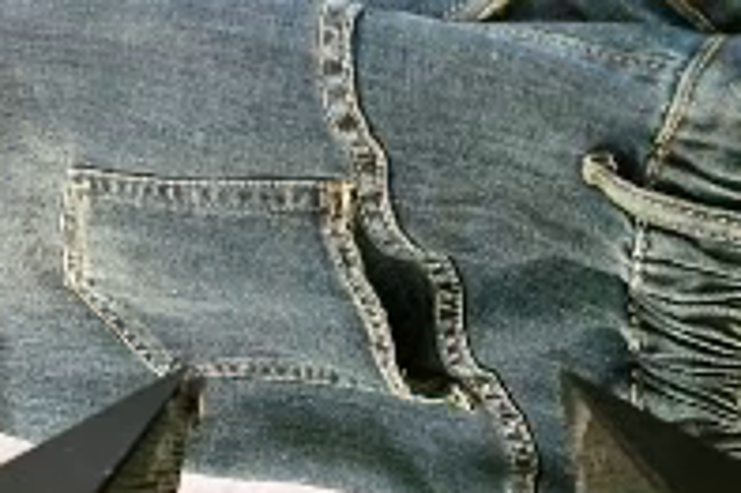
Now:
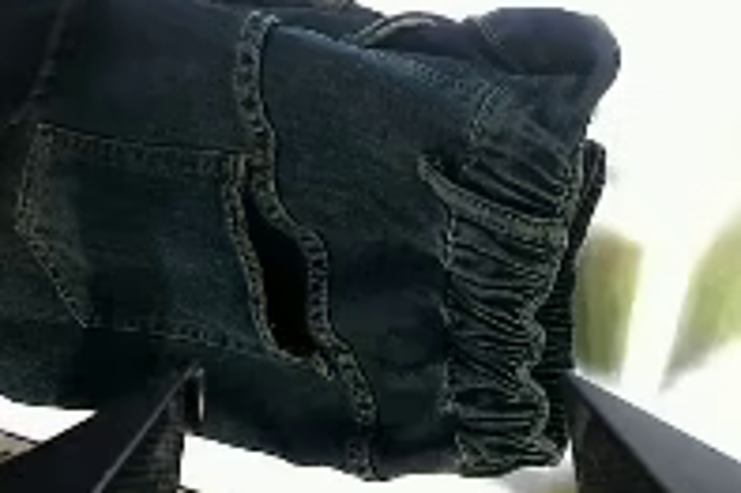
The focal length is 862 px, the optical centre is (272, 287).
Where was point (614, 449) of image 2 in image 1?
on the gripper
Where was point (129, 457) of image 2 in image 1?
on the gripper
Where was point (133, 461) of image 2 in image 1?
on the gripper
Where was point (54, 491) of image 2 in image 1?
on the gripper
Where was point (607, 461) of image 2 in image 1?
on the gripper
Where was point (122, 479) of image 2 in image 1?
on the gripper
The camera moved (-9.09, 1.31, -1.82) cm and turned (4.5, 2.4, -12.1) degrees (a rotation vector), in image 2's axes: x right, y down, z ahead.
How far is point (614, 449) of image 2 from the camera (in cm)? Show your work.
In image 1: it moves with the camera, so can't triangulate
Estimated depth ~ 13.2 cm
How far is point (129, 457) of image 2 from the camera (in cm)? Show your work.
In image 1: it moves with the camera, so can't triangulate
Estimated depth ~ 13.5 cm
